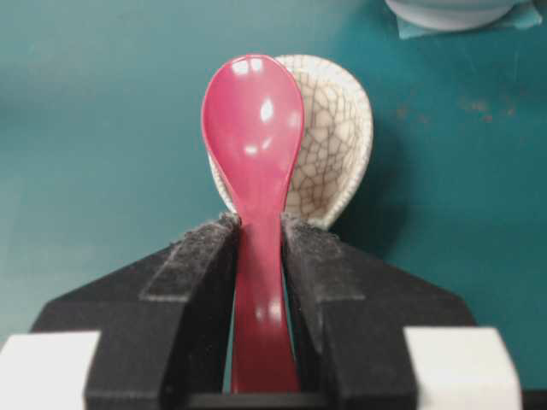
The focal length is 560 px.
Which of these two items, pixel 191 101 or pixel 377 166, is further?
pixel 191 101

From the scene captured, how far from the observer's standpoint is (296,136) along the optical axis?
193 mm

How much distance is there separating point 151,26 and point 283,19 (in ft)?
0.236

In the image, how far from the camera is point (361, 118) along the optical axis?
20.5 cm

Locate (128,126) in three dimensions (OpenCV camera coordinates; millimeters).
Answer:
(-66, -41, 261)

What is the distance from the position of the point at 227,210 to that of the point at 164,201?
2.8 centimetres

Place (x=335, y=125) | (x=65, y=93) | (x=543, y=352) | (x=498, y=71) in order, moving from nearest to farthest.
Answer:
1. (x=543, y=352)
2. (x=335, y=125)
3. (x=498, y=71)
4. (x=65, y=93)

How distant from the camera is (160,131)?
0.256 meters

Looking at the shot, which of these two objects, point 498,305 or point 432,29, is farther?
point 432,29

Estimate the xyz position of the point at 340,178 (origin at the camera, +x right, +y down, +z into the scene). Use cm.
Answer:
(2.6, -1.3, 20.6)

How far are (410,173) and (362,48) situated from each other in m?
0.079

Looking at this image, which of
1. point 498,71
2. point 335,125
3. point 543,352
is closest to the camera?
point 543,352

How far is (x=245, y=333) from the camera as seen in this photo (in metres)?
0.148

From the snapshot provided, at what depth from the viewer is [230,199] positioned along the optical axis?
19.4 cm

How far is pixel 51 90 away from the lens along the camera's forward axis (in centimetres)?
28.2

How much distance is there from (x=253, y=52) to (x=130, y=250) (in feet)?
0.392

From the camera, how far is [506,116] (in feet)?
0.764

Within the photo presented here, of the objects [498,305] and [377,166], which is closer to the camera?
[498,305]

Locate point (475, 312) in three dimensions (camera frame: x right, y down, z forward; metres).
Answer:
(0.070, 0.034, 0.188)

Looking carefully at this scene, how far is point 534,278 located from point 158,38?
215 mm

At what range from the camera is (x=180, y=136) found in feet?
0.830

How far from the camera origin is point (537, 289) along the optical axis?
19.0cm
